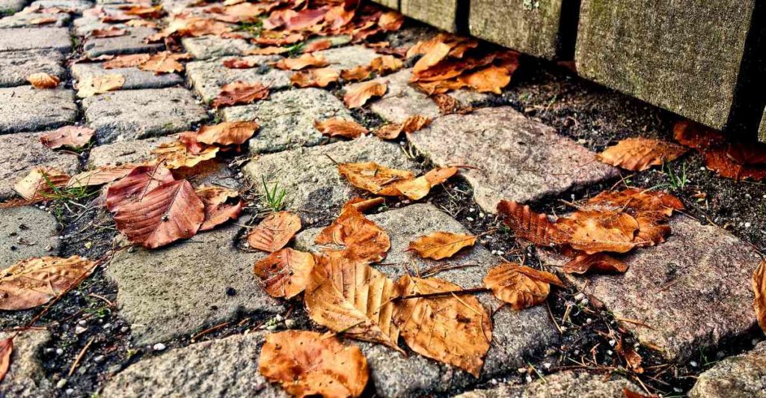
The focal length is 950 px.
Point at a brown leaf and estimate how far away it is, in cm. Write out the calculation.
Location: (443, 323)
Edge pixels: (396, 286), (483, 355)
Size in the image = sqrt((483 - 396)**2 + (355 - 286)**2) = 111 px
True size ~ 6.7 cm
Distance = focal length * true size / size in the image = 950 * 6.7 / 111 = 57.3 cm
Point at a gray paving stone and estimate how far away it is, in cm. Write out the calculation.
Location: (509, 155)
Edge pixels: (409, 134), (616, 175)
Size in the image = sqrt((616 - 409)**2 + (175 - 134)**2) = 211 px
True size ~ 16.9 cm
Distance = focal length * true size / size in the image = 950 * 16.9 / 211 = 76.1 cm
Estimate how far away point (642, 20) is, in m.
0.728
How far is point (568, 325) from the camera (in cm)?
59.4
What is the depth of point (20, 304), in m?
0.596
